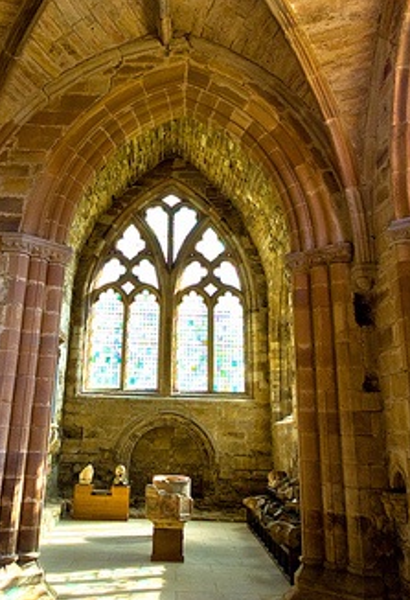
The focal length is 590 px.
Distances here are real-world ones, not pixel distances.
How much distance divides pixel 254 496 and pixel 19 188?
784cm

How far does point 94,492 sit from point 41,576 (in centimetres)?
521

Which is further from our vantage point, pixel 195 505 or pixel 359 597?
pixel 195 505

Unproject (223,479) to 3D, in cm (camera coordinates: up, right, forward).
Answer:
(-342, 30, 1255)

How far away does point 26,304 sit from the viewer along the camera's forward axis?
6.54m

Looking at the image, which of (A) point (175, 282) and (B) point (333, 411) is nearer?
(B) point (333, 411)

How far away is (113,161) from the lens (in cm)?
1150

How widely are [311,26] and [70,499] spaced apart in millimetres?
9755

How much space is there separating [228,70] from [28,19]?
2507 millimetres

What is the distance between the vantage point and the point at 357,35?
6.12 metres

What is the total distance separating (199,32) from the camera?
6.85 metres

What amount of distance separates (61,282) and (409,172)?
3.96 m

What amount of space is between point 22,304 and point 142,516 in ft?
21.6

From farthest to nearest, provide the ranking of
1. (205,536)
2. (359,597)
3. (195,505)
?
1. (195,505)
2. (205,536)
3. (359,597)

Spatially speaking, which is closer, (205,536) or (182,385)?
(205,536)

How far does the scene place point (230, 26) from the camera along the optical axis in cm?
660

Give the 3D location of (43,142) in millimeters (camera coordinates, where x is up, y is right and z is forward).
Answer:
(1901, -1961, 6824)

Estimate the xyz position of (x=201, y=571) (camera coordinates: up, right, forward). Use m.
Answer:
(-3.12, -0.09, 7.68)

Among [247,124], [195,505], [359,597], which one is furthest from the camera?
[195,505]

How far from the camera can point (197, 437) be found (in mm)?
12672

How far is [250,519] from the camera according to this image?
36.9ft

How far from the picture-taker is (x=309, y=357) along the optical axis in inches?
263

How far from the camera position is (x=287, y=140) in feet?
23.0
